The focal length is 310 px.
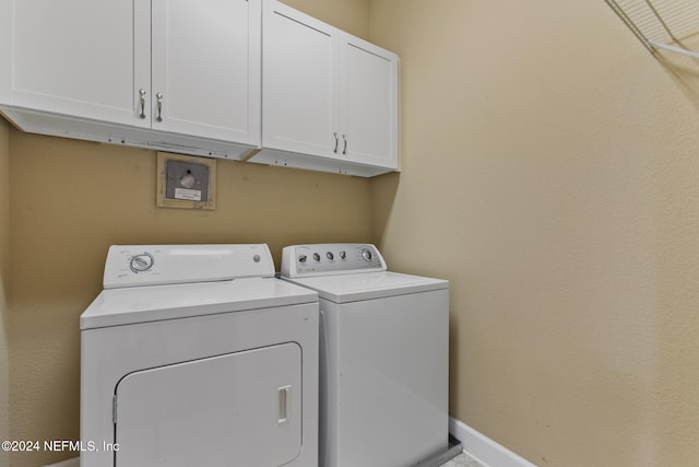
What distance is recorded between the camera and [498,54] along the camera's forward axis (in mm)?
1437

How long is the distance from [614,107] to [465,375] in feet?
4.25

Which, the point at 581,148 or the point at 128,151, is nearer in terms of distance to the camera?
the point at 581,148

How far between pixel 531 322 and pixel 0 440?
84.2 inches

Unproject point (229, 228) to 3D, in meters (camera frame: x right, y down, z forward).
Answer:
(-0.66, -0.03, 1.74)

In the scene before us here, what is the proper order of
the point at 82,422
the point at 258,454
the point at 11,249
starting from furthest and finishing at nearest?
the point at 11,249, the point at 258,454, the point at 82,422

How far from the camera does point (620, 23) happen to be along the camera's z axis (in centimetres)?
106

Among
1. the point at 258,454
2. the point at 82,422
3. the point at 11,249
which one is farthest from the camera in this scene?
the point at 11,249

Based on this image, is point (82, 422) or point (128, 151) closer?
point (82, 422)

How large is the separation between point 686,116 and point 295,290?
55.1 inches

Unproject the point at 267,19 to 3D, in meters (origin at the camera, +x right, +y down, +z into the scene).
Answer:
(-0.40, -1.03, 1.51)

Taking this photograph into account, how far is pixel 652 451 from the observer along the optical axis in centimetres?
100

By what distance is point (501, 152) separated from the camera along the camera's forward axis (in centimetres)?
143

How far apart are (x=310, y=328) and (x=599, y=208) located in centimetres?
113

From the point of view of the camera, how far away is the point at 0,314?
3.91ft

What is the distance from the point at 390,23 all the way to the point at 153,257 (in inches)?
78.0

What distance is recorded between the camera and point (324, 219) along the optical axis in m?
2.08

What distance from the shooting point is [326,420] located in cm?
124

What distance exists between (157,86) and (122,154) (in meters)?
0.43

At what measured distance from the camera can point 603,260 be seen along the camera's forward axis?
1110 millimetres

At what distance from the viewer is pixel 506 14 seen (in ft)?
4.61

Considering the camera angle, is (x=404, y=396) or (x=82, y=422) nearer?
(x=82, y=422)

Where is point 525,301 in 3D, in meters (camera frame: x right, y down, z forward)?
(0.75, 0.29, 1.34)
